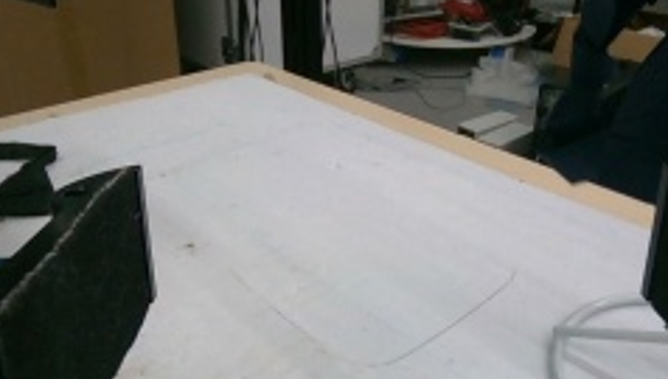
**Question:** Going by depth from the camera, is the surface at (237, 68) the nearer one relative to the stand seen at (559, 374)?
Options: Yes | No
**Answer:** No

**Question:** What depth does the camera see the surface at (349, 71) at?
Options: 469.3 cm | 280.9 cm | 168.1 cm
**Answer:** 280.9 cm

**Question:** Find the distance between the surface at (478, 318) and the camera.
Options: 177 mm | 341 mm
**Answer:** 341 mm

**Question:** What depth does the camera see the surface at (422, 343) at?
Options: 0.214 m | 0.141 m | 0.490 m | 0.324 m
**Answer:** 0.324 m

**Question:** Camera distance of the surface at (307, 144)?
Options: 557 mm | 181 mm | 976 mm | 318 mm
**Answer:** 557 mm

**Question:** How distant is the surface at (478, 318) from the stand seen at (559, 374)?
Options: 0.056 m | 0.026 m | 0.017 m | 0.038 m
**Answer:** 0.056 m

